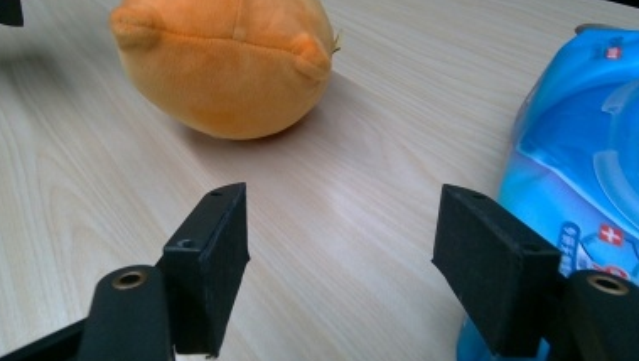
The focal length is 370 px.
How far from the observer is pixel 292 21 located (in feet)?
0.614

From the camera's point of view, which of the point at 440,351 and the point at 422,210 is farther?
the point at 422,210

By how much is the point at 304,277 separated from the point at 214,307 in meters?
0.113

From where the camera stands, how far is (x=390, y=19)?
0.382m

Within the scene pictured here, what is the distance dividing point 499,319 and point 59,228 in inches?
8.81

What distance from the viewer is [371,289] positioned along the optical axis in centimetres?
17.7

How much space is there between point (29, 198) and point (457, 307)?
9.90 inches

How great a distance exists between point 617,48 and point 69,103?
36.5cm

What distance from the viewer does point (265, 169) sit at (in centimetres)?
23.3

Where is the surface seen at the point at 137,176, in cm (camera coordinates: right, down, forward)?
(-11.7, -0.3, 23.0)

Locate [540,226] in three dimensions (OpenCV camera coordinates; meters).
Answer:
(0.079, 0.017, 0.134)

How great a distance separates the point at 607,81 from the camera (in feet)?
0.573

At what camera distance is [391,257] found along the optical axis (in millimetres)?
189

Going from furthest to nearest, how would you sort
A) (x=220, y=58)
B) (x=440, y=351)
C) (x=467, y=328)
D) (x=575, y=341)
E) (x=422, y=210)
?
(x=422, y=210)
(x=220, y=58)
(x=440, y=351)
(x=467, y=328)
(x=575, y=341)

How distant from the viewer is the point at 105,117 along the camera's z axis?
0.895ft

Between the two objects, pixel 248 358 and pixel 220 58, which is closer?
pixel 248 358

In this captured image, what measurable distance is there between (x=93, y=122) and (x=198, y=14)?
154mm

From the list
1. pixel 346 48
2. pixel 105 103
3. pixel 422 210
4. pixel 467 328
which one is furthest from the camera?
pixel 346 48

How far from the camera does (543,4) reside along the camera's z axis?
40.3 centimetres

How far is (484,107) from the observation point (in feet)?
0.904

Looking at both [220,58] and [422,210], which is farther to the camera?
[422,210]

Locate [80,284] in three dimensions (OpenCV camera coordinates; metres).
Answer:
(-0.120, 0.052, 0.178)

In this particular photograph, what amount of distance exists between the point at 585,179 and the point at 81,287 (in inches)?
9.04
